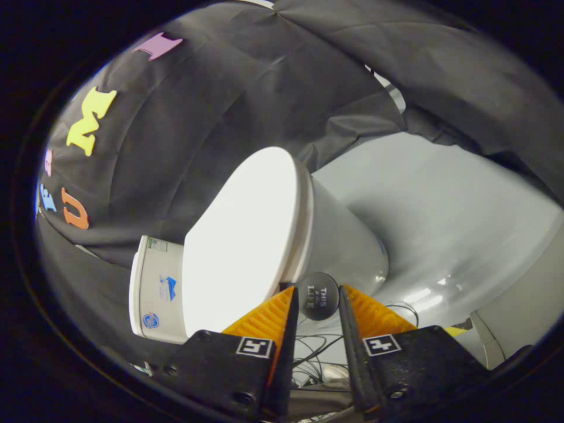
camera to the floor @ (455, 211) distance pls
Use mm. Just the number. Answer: 350
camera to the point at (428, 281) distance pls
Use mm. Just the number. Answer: 334
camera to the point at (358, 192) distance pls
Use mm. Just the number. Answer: 638
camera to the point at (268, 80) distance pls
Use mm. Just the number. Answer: 631
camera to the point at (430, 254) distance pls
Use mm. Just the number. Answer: 365
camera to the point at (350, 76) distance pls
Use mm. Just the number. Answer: 529
